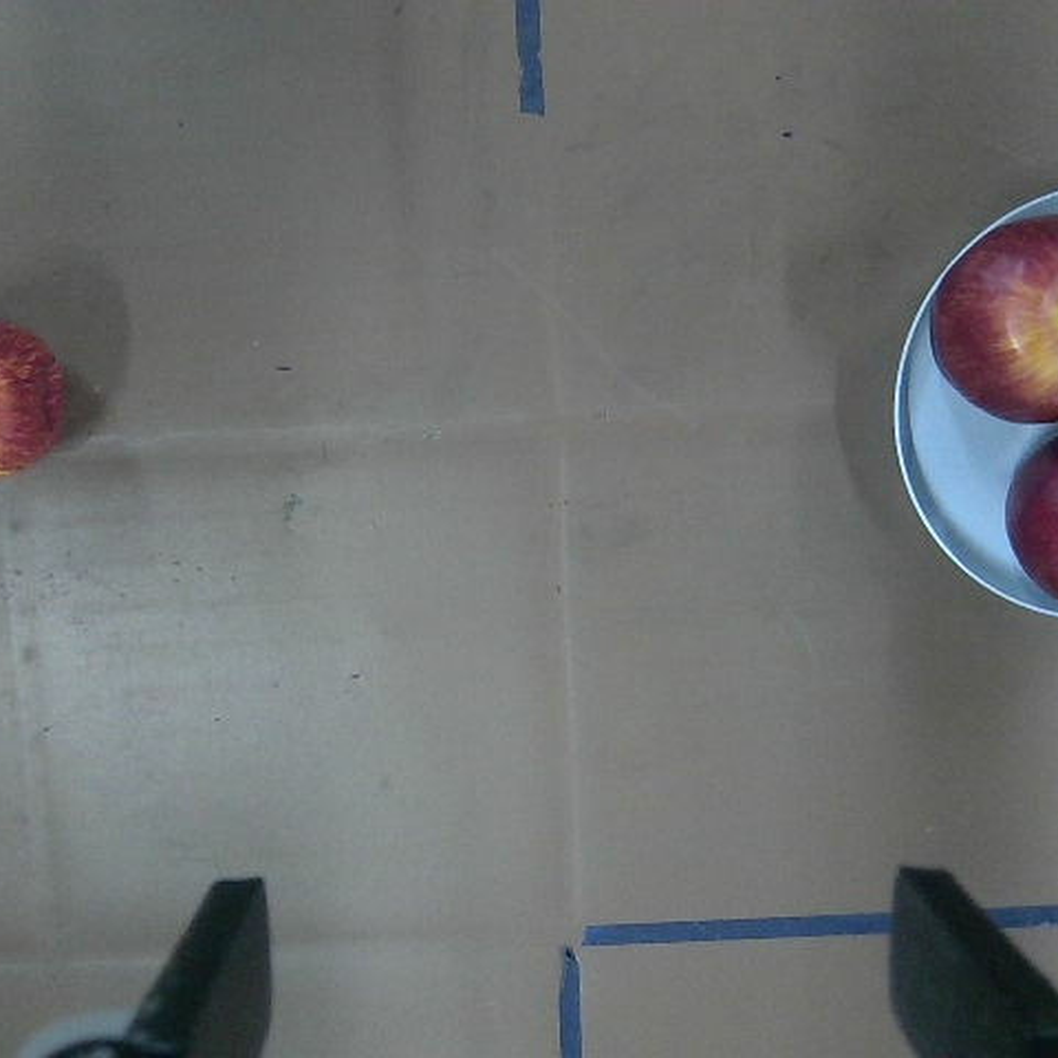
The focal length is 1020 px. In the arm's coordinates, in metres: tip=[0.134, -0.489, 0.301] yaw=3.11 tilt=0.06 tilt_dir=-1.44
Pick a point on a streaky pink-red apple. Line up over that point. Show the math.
Streaky pink-red apple: at (1045, 318)
Going straight down, the gripper lands at: (538, 632)
Gap right in the image ≈ 0.186 m
Gap up in the image ≈ 0.123 m
Image right, in the arm's axes = (cos(yaw), sin(yaw)) = (cos(3.11), sin(3.11)) = (-1.000, 0.032)
Image up, in the arm's axes = (-sin(yaw), cos(yaw)) = (-0.032, -1.000)
Move = gap right * image right + gap up * image up = 0.186 * (-1.000, 0.032) + 0.123 * (-0.032, -1.000) = (-0.190, -0.117) m
New position = tip + move = (0.134, -0.489) + (-0.190, -0.117) = (-0.056, -0.606) m
Length of the move = sqrt((-0.190)^2 + (-0.117)^2) = 0.223 m
Already lined up (within 0.02 m)? 0.223 >= 0.02, so no
